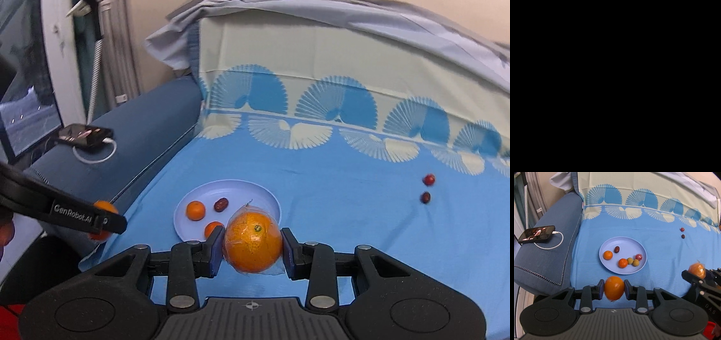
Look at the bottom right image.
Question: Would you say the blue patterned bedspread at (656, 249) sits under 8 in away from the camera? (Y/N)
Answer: N

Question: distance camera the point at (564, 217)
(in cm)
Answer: It's about 37.9 cm away.

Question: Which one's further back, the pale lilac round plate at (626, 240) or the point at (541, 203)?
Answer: I'd go with the point at (541, 203).

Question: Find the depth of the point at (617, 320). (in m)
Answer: Around 0.051 m.

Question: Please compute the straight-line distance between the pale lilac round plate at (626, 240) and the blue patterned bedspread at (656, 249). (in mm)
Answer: Just about 158 mm.

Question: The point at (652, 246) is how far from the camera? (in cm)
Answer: Depth: 46.7 cm.

